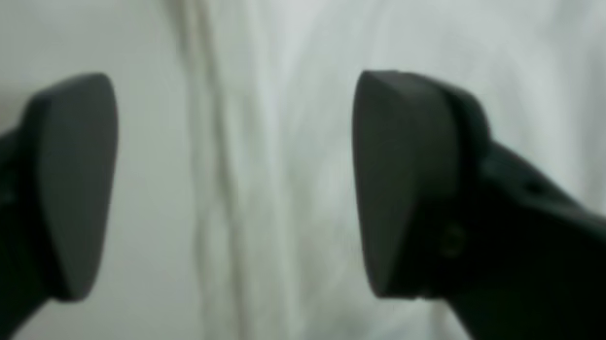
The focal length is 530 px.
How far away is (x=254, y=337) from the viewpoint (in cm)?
23.2

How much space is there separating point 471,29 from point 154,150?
0.464ft

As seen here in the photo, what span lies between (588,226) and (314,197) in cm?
15.6

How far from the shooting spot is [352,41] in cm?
21.5

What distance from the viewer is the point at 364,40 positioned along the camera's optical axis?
0.21 metres

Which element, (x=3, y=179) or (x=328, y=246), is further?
(x=328, y=246)

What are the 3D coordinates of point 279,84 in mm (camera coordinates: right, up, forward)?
(-10, 37, 222)

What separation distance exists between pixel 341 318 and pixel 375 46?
0.368ft

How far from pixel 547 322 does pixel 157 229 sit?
189 mm

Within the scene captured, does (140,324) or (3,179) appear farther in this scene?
(140,324)

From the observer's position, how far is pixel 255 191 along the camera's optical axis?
22.7 centimetres

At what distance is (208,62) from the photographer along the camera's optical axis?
226mm

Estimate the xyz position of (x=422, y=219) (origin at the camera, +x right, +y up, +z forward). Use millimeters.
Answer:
(18, -7, 83)

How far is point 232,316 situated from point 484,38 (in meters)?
0.15

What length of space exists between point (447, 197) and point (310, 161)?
0.467 feet

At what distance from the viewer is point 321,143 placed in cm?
22.1

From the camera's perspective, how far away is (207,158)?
0.755 ft

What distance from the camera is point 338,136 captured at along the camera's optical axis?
22.0cm

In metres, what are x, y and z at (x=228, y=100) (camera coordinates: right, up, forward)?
(-0.033, 0.030, 0.226)

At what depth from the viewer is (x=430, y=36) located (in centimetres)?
21.0

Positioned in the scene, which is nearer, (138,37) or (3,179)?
(3,179)
